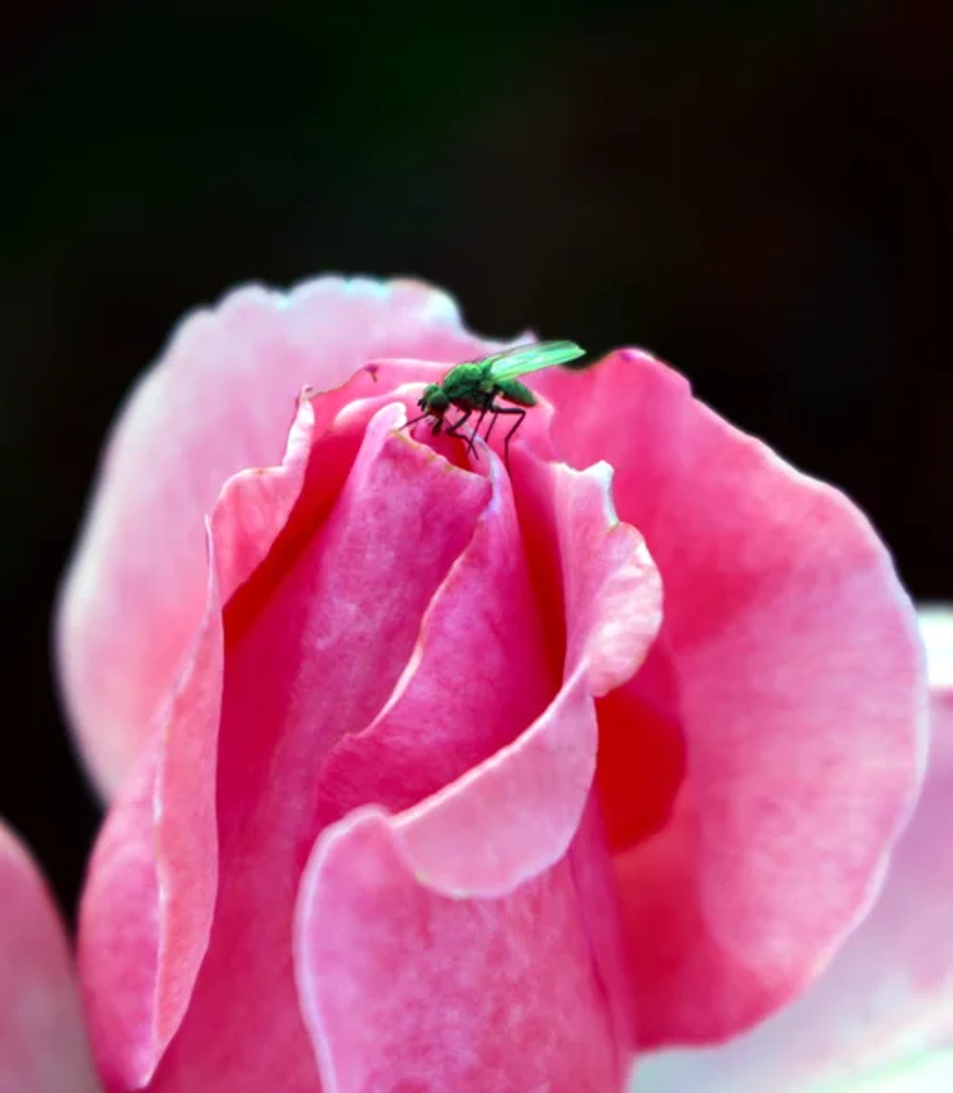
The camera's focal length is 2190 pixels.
- what is distance between the curled petal at <753, 705> and the green fly at <491, 390>
A) 4cm
B) 2cm
- B)
- How far is the curled petal at <753, 705> from me, looking through this camera?
A) 6cm
B) 12cm
- B)
- please estimate depth for the green fly at <491, 390>
A) 6cm
B) 11cm
- B)
- Check whether the spot at <809, 868> lies at a greater depth than the spot at <529, 831>.
A) No
B) Yes
- B)
- depth from camera for the pink rose at <460, 716>
A) 7cm
B) 4cm
C) 16cm
D) 10cm
- D)
- what depth is the spot at <6, 928> at
A) 30cm
B) 19cm
C) 12cm
- C)
- Depth estimate for the spot at <399, 341>, please.
A) 12cm
B) 26cm
- A)
